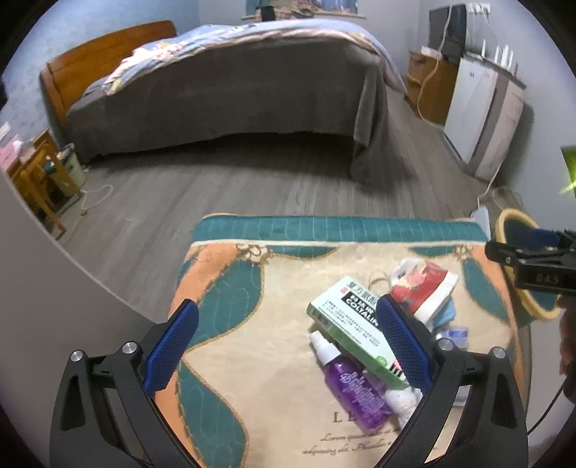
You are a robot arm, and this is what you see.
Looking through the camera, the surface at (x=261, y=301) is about 10 in away.
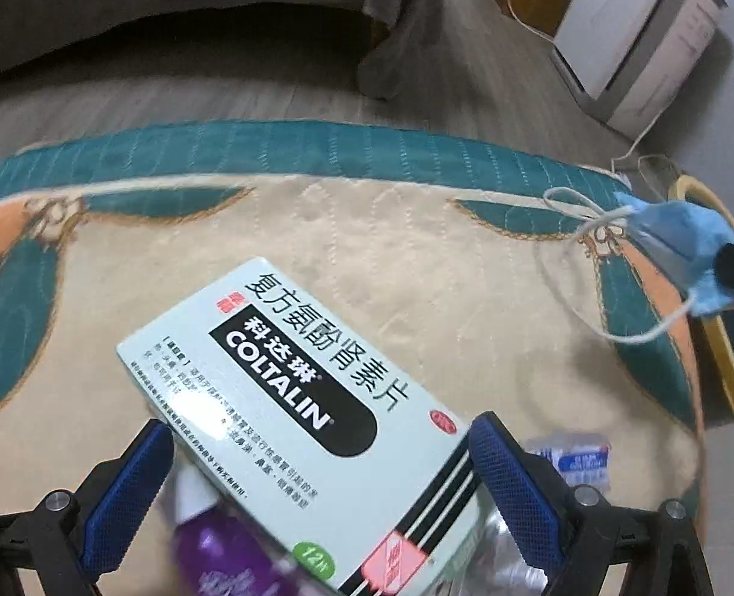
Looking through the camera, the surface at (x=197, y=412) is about 4 in away.
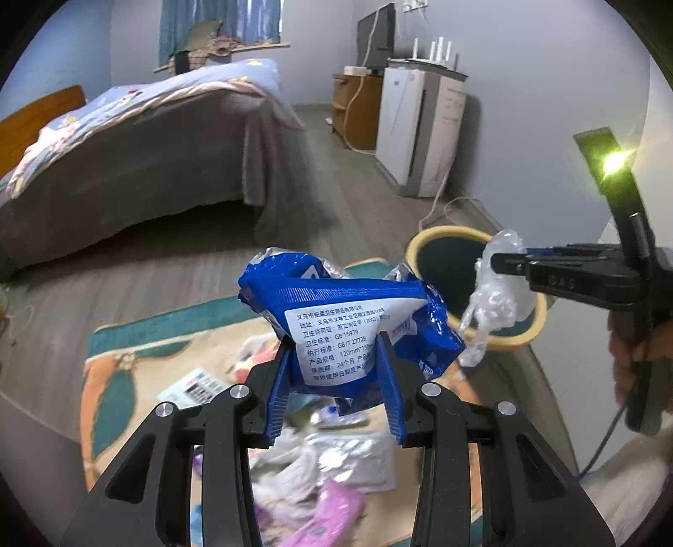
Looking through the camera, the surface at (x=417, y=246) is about 16 in away.
